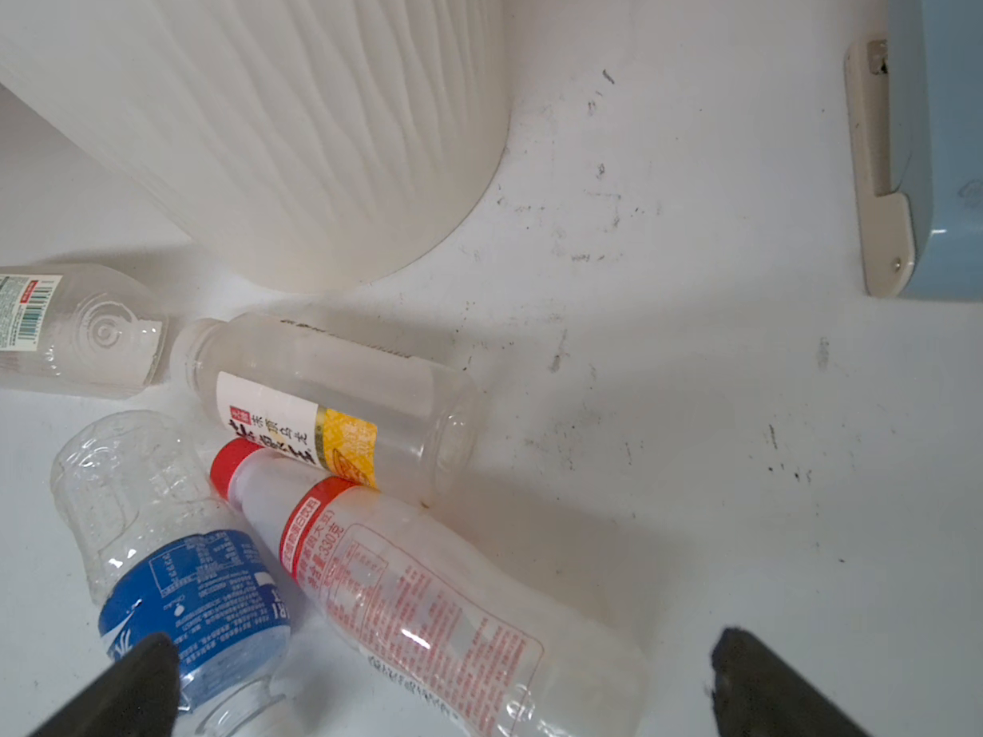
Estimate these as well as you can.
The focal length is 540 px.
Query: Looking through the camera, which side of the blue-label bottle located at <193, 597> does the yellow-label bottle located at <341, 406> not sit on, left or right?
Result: left
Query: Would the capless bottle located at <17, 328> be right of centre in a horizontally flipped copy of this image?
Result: yes
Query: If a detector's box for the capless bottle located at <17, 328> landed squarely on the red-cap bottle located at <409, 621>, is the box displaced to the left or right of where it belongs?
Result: right
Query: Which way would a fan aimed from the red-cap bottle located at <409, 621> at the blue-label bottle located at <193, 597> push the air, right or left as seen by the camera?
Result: left
